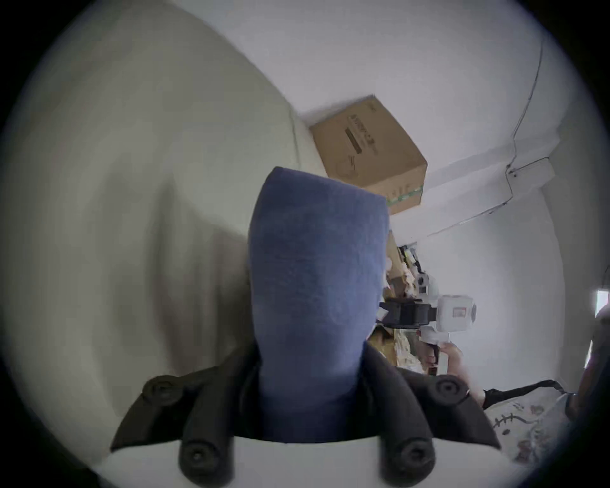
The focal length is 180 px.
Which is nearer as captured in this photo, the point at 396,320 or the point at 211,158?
the point at 211,158

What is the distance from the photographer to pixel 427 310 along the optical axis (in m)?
0.245

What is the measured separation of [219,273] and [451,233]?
3.751 meters

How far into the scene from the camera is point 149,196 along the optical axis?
12.0cm

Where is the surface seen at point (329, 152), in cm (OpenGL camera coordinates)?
(14.1, 53.1, -94.1)

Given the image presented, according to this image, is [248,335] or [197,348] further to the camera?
[248,335]

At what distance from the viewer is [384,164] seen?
777 mm

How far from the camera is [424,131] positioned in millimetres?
1146

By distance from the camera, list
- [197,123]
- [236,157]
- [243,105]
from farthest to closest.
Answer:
1. [243,105]
2. [236,157]
3. [197,123]

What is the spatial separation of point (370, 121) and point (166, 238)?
1.118 m

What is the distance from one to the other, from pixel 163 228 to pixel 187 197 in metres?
0.048

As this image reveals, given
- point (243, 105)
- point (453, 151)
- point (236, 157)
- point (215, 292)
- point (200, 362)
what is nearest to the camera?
point (200, 362)

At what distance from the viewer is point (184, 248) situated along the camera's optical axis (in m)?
0.142

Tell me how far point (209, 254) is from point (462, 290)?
3.801 meters

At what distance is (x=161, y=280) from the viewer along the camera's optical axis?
11.4 centimetres

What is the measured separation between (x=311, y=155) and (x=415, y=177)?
540mm

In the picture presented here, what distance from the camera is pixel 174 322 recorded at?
0.362ft

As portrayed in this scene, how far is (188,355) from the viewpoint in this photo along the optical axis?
0.108 metres

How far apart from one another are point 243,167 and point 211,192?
96 millimetres

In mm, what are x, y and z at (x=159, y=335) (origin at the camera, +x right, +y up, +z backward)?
(-109, -68, -95)

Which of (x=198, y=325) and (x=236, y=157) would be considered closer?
(x=198, y=325)

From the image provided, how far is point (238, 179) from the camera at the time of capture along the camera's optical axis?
9.63 inches

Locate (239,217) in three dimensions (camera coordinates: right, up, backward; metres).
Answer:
(-0.085, 0.035, -0.221)
